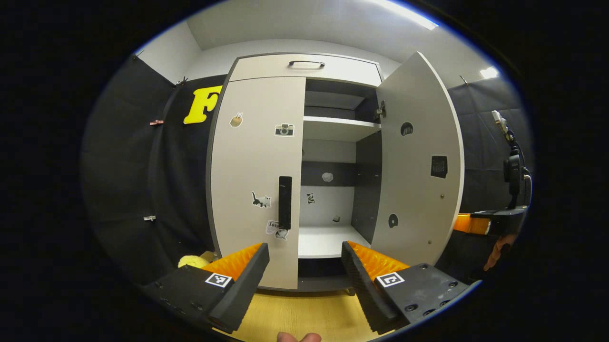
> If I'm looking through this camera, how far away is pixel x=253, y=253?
About 11.7 cm.
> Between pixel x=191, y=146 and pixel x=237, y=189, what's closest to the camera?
Pixel x=237, y=189.
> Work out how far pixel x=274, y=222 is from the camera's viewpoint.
About 39.6 cm.
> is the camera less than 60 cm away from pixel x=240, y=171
Yes.
